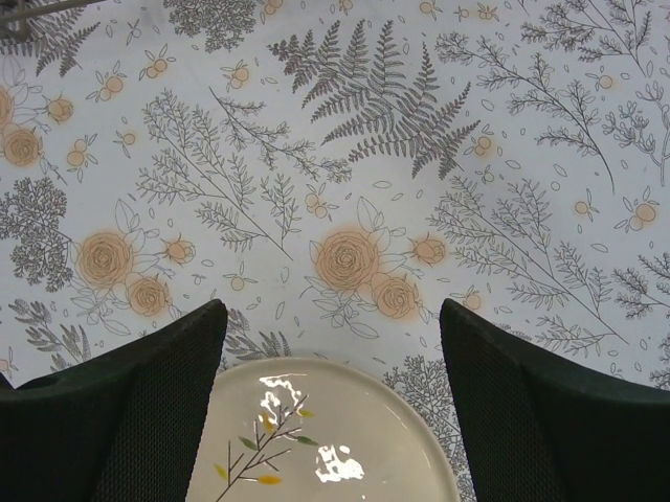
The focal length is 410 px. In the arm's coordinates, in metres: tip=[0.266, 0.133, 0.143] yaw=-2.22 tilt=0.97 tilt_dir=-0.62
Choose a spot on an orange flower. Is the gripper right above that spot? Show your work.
Orange flower: at (348, 261)
Spot straight below the gripper: (342, 302)
Offset right in the picture ≈ 0.003 m
Offset up in the picture ≈ 0.027 m
Picture right, in the arm's axes = (cos(yaw), sin(yaw)) = (cos(-2.22), sin(-2.22)) = (-0.605, -0.797)
Picture up, in the arm's axes = (-sin(yaw), cos(yaw)) = (0.797, -0.605)
Move = offset right · picture right + offset up · picture up = 0.003 · (-0.605, -0.797) + 0.027 · (0.797, -0.605) = (0.020, -0.019) m
New position = tip + move = (0.266, 0.133) + (0.020, -0.019) = (0.286, 0.114) m
Length of the move = √(0.020² + (-0.019)²) = 0.028 m
Lined up (within 0.02 m)? 0.028 ≥ 0.02, so no
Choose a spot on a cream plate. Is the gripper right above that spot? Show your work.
Cream plate: at (300, 429)
Spot straight below the gripper: (342, 302)
Offset right in the picture ≈ -0.028 m
Offset up in the picture ≈ -0.083 m
Picture right, in the arm's axes = (cos(yaw), sin(yaw)) = (cos(-2.22), sin(-2.22)) = (-0.605, -0.797)
Picture up, in the arm's axes = (-sin(yaw), cos(yaw)) = (0.797, -0.605)
Move = offset right · picture right + offset up · picture up = -0.028 · (-0.605, -0.797) + (-0.083) · (0.797, -0.605) = (-0.049, 0.073) m
New position = tip + move = (0.266, 0.133) + (-0.049, 0.073) = (0.217, 0.206) m
Length of the move = √((-0.049)² + 0.073²) = 0.088 m
Lined up (within 0.02 m)? 0.088 ≥ 0.02, so no
